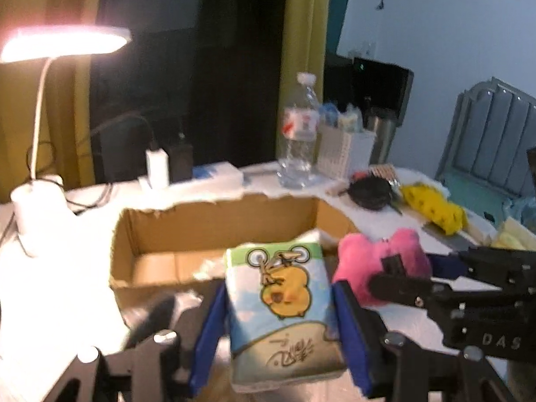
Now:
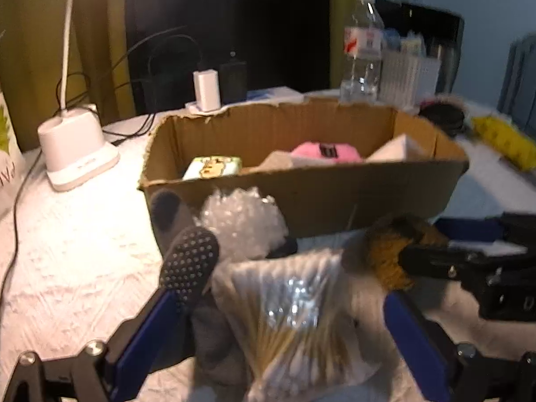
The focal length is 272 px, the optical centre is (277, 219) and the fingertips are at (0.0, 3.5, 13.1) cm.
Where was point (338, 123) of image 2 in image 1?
[265, 216]
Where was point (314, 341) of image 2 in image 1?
[231, 397]
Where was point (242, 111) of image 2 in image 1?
[186, 208]
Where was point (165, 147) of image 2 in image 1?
[124, 242]
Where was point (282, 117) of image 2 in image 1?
[218, 213]
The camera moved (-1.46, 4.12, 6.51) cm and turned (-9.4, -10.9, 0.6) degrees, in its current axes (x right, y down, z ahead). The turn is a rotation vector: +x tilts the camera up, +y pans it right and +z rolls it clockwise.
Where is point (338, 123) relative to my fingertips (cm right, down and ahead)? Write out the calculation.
Same point in image 1: (265, 216)
Lens distortion: too large to triangulate
Estimated depth ≈ 27.9 cm
Right of the camera ≈ 6.7 cm
Down from the camera ≈ -10.4 cm
Offset = (right, down, depth) − fingertips = (6.7, -10.4, 27.9) − (0.0, 3.5, 13.1) = (6.7, -13.9, 14.8) cm
Between the fingers? no
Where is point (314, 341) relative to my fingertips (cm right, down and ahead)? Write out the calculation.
Same point in image 1: (231, 397)
Lens distortion: too large to triangulate
Estimated depth ≈ 11.2 cm
Right of the camera ≈ 1.7 cm
Down from the camera ≈ 5.5 cm
Offset = (right, down, depth) − fingertips = (1.7, 5.5, 11.2) − (0.0, 3.5, 13.1) = (1.7, 2.0, -1.9) cm
Between the fingers? maybe
